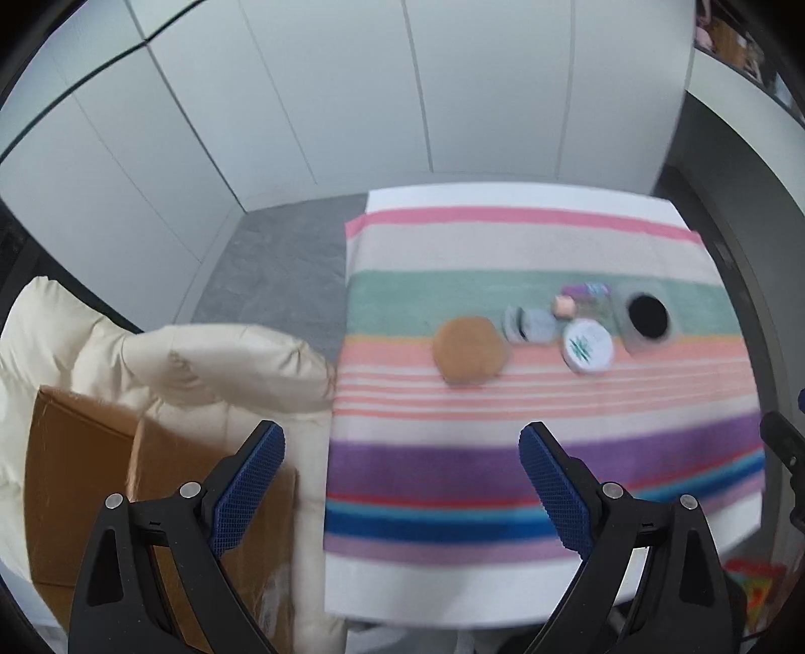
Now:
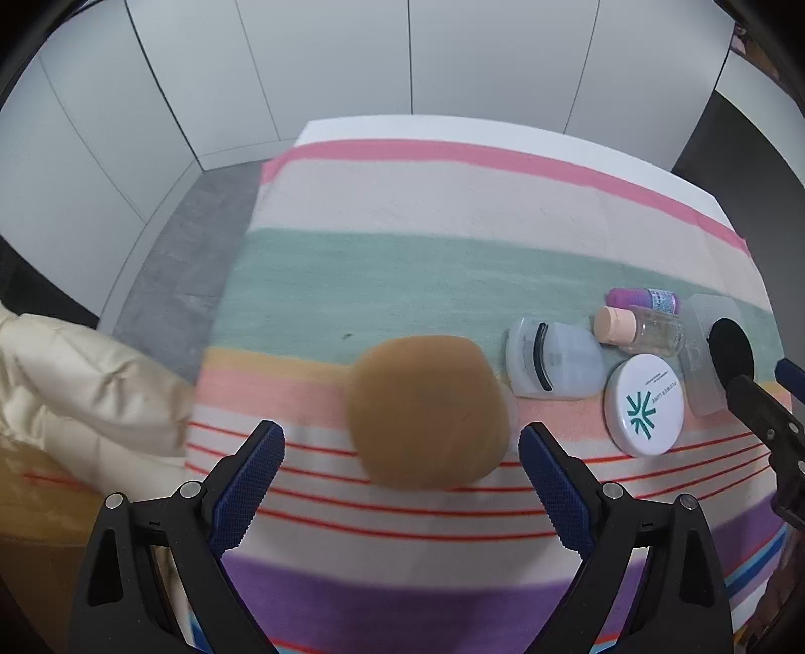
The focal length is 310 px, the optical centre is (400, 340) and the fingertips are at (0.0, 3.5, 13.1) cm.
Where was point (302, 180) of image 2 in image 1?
[379, 238]
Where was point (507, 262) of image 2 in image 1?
[503, 280]
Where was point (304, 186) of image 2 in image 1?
[382, 243]
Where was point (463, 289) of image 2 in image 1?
[480, 295]
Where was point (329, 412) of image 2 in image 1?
[424, 359]
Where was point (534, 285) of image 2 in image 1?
[518, 290]
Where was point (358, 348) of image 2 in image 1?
[432, 328]
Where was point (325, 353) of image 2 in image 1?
[416, 332]
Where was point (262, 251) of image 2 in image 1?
[368, 283]
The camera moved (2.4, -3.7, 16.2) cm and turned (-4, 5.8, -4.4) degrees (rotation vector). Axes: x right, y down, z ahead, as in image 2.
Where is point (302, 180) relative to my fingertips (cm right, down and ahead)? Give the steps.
In image 1: (379, 238)
Lens distortion: too large to triangulate
Depth by eye ≈ 20.8 cm
Right of the camera ≈ -7.6 cm
Down from the camera ≈ -12.4 cm
Offset = (right, down, depth) − fingertips = (-7.6, -12.4, 20.8) − (0.0, 3.5, 13.1) = (-7.6, -15.9, 7.7) cm
Between the fingers? no
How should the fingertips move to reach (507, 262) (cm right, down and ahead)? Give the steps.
In image 1: (503, 280)
Lens distortion: too large to triangulate
Depth by eye ≈ 17.2 cm
Right of the camera ≈ 6.4 cm
Down from the camera ≈ -4.6 cm
Offset = (right, down, depth) − fingertips = (6.4, -4.6, 17.2) − (0.0, 3.5, 13.1) = (6.4, -8.1, 4.1) cm
Between the fingers? no
